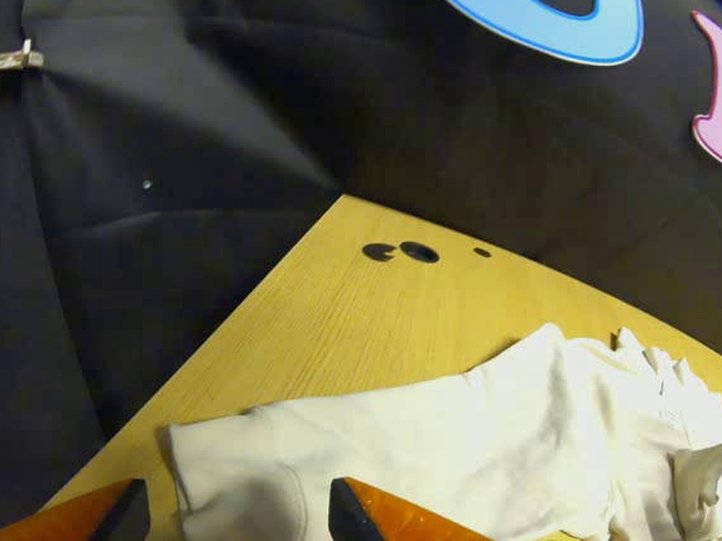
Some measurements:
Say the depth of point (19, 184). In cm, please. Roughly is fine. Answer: I'd estimate 35 centimetres.
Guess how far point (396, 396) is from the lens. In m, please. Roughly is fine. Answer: Estimated at 0.28 metres.
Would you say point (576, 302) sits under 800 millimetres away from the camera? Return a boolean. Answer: true
